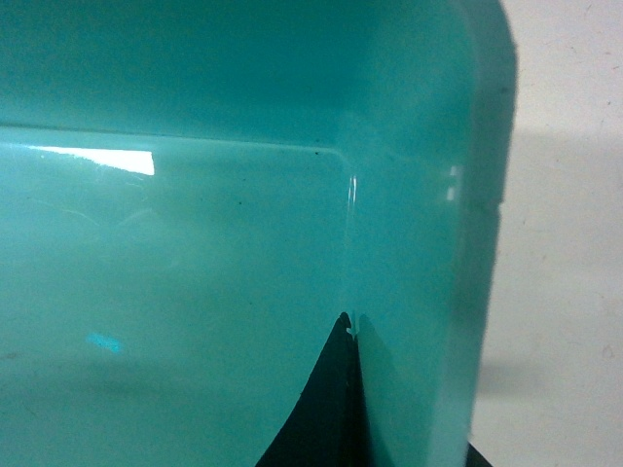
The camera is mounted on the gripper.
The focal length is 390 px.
For this image, determine the depth of the tabletop at (565, 293). Answer in centimeters.
Answer:
13.7 centimeters.
Guess how far the blue box at (196, 253) is from the lens. Answer in centimeters.
Answer:
13.9 centimeters.
In this picture, how far from the camera is the spot at pixel (550, 207) (centimeters)?
Answer:
13.2 centimeters.
Please compute the straight-line distance between the tabletop at (565, 293) and the blue box at (196, 253). Answer in centimeters.
Answer:
13.1 centimeters.
How far from the camera would you say the spot at pixel (591, 161) is (centimeters)?
Answer:
12.8 centimeters.
What's the camera's distance to the spot at pixel (301, 278) (centimeters)?
Answer:
13.8 centimeters.
is the camera less than 30 centimeters away from the spot at pixel (144, 312)
Answer yes or no.
Answer:
Yes.
distance camera the spot at pixel (495, 411)
Answer in centimeters.
Answer:
14.5 centimeters.
